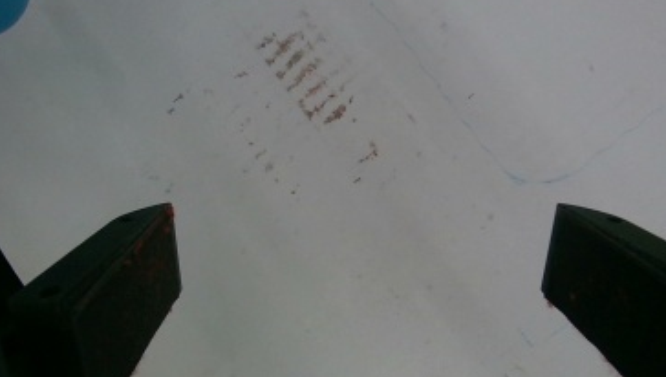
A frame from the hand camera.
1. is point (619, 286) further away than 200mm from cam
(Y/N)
N
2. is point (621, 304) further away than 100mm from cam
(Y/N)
N
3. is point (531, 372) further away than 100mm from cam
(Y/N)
Y
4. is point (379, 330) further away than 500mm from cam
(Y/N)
N
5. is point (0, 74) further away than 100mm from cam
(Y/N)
Y
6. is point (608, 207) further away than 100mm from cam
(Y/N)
Y
